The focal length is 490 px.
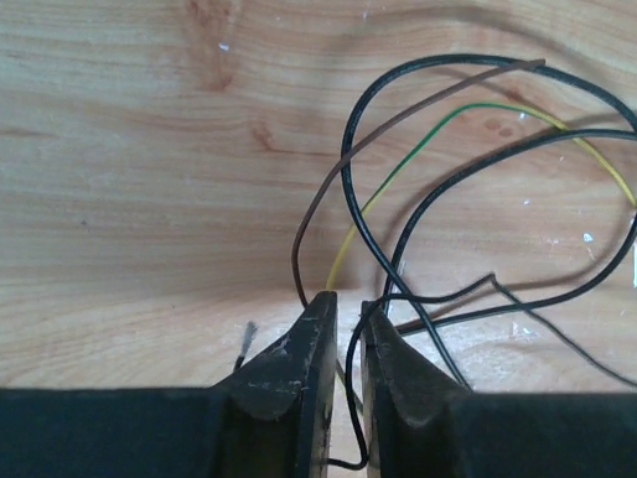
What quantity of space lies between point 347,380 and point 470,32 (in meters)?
0.119

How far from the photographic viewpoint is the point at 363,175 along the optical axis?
151 mm

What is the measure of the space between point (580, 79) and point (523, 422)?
144 mm

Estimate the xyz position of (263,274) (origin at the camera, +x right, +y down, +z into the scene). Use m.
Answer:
(-0.017, 0.011, 0.157)

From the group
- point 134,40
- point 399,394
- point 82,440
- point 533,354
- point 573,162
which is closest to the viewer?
point 82,440

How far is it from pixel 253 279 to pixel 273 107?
0.054 m

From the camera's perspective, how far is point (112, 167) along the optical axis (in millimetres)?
143

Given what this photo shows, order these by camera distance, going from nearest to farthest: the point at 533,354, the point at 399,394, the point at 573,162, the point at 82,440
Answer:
the point at 82,440 < the point at 399,394 < the point at 573,162 < the point at 533,354

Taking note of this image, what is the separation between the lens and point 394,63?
14.2 centimetres

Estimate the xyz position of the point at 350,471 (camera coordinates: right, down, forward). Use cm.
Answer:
(1.2, 9.0, 18.5)

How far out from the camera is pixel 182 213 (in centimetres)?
14.9

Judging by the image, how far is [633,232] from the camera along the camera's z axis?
0.529 feet

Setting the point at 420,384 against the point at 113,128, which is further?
the point at 113,128

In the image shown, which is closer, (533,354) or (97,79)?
(97,79)

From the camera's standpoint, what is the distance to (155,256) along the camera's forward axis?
0.152m

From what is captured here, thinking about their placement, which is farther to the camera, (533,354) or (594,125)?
(533,354)

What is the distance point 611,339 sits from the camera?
0.179 meters

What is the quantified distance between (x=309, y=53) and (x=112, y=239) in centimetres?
8.0

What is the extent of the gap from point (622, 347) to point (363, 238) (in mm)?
117

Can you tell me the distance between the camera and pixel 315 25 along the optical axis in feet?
0.448

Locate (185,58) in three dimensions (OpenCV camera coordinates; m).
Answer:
(-0.037, -0.050, 0.136)

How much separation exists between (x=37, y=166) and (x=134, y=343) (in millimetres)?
61

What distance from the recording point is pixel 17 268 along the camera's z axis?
0.488ft
